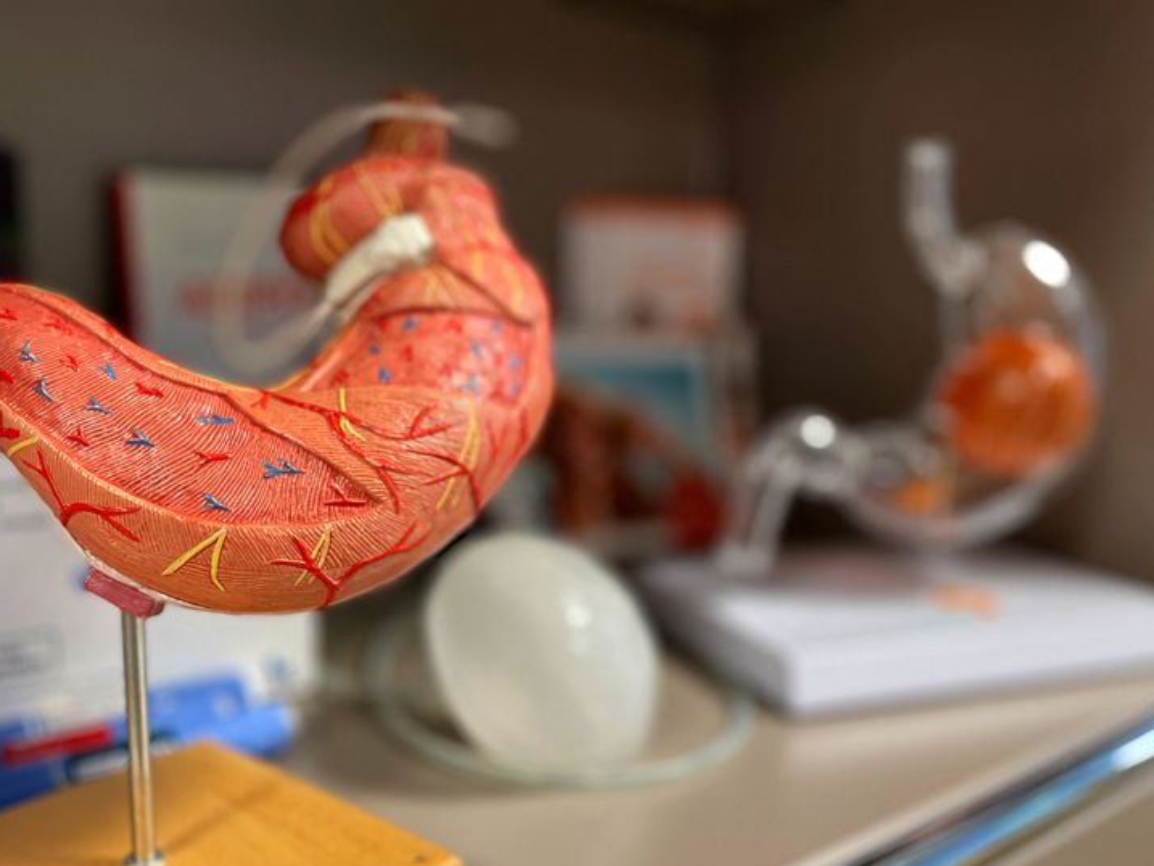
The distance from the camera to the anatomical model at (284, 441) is 462 millimeters.
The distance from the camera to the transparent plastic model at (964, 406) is 733 millimeters.
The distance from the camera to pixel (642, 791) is 602 millimeters.
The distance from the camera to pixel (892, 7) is 875 millimeters.
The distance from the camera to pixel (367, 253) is 500 millimeters.
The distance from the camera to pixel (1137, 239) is 771 millimeters.
